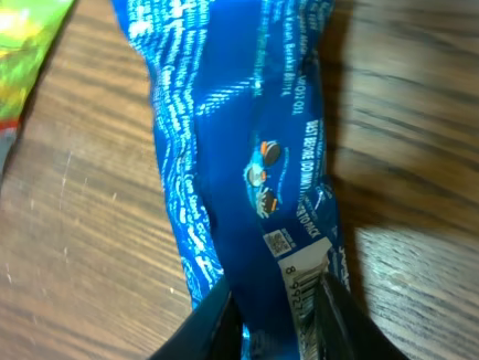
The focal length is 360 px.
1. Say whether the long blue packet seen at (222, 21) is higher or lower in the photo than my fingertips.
higher
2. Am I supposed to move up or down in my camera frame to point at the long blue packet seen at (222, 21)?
up
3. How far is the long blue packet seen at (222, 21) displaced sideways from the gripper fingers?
13 mm left
